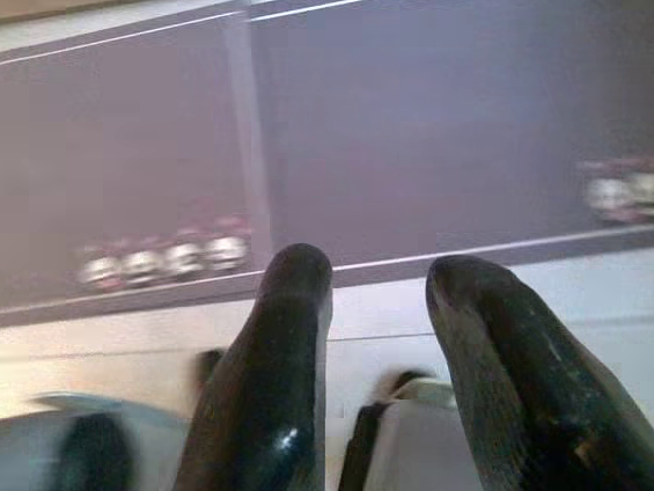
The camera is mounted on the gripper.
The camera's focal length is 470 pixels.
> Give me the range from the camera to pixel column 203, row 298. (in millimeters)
679 millimeters
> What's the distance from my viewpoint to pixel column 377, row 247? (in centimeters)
65.1 centimeters
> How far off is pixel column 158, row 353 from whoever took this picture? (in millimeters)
682 millimeters
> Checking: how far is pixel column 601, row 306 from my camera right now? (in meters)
0.610 meters
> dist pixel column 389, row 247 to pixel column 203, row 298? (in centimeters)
27.9 centimeters
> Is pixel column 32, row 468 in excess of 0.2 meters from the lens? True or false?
True
